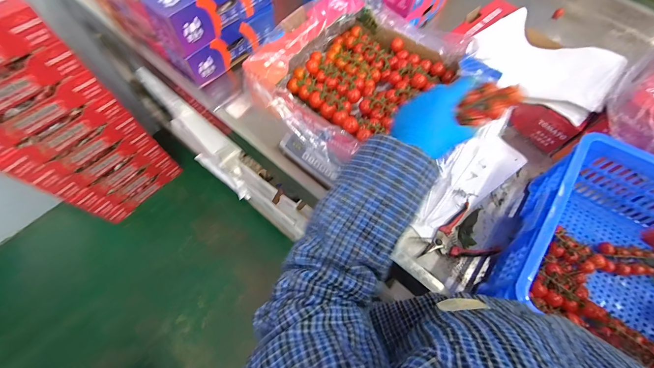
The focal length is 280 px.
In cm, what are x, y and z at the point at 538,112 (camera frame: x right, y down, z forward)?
(52.0, -17.5, 69.1)

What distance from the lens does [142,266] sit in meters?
1.358

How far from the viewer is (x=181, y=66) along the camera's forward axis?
69.6 centimetres

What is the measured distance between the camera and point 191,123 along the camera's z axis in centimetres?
98.9

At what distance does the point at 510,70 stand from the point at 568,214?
1.968 ft

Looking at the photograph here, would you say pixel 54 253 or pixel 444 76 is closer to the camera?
pixel 444 76

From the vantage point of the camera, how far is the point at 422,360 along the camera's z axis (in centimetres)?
16.6

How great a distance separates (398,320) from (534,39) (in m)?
0.954

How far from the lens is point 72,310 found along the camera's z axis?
1189 mm

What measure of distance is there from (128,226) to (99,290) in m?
0.301

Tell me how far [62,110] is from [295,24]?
0.903 m

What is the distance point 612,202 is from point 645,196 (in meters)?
0.070

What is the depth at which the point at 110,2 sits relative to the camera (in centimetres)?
71.3

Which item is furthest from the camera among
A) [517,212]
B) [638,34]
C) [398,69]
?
[638,34]

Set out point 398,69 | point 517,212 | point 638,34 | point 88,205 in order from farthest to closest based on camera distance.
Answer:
point 88,205, point 638,34, point 517,212, point 398,69

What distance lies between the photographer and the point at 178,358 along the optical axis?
1202 millimetres

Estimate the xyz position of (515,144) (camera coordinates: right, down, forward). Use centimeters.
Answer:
(48.7, -10.1, 72.5)

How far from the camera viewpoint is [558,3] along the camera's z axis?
3.595ft

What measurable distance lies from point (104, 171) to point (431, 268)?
52.81 inches

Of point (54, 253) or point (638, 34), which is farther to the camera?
point (54, 253)

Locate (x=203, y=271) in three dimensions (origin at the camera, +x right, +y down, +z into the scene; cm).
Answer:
(-60.8, 42.9, 138.0)

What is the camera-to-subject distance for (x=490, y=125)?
0.728 m

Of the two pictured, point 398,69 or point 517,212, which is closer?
point 398,69
